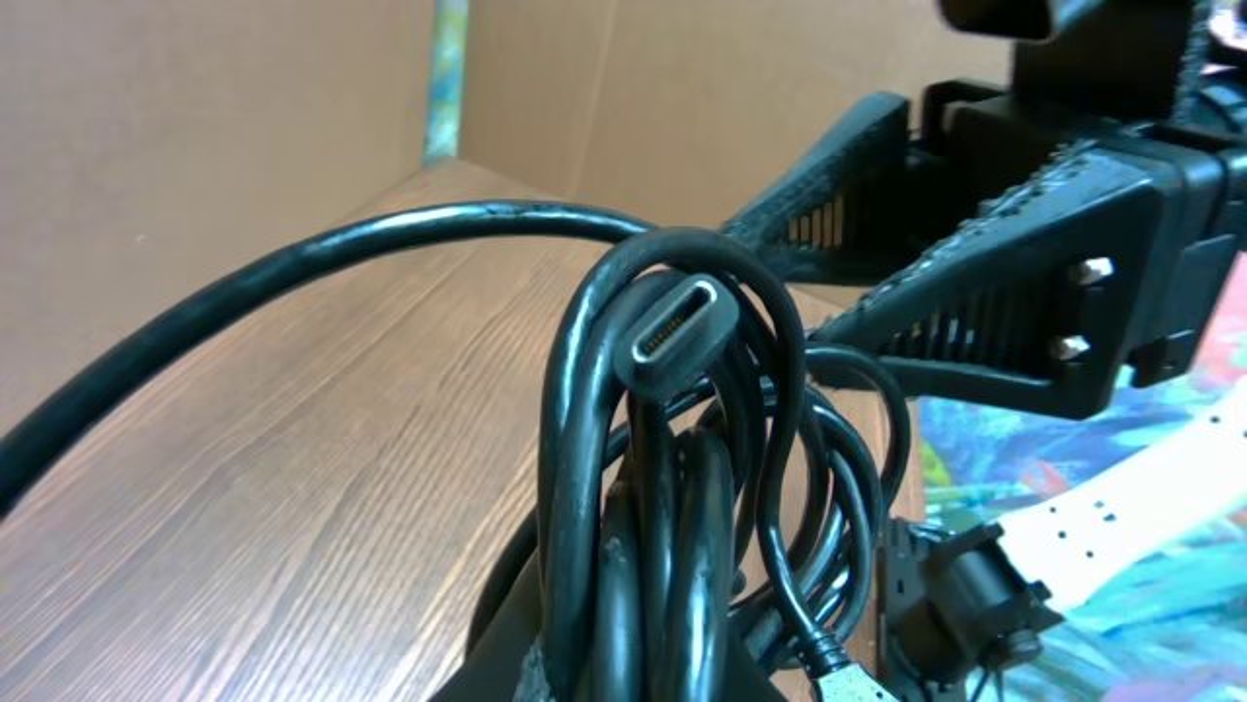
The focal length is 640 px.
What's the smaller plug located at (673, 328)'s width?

1.1 cm

